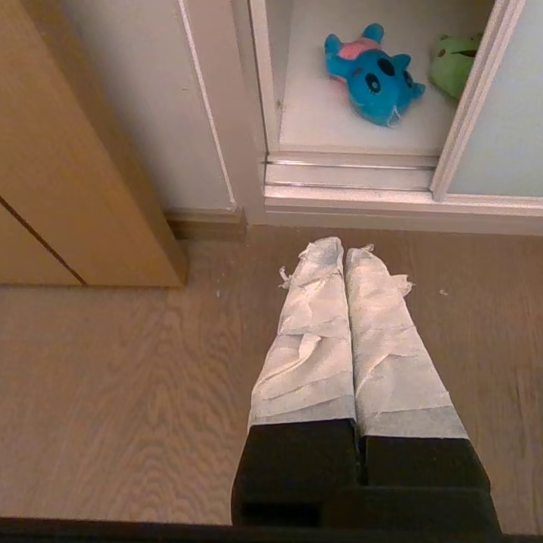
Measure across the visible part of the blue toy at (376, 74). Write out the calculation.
Actual size ~ 15.0 cm
Endpoints: (352, 41), (404, 112)
Size in the image = sqrt((404 - 352)**2 + (112 - 41)**2) = 88 px
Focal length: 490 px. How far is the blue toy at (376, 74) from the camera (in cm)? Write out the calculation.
Depth = focal length * actual size / size in the image = 490 * 15.0 / 88 = 83.5 cm
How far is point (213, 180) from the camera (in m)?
0.723
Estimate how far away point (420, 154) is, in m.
0.815
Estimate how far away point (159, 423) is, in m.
0.717
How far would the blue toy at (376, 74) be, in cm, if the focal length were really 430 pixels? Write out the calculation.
Depth = focal length * actual size / size in the image = 430 * 15.0 / 88 = 73.3 cm
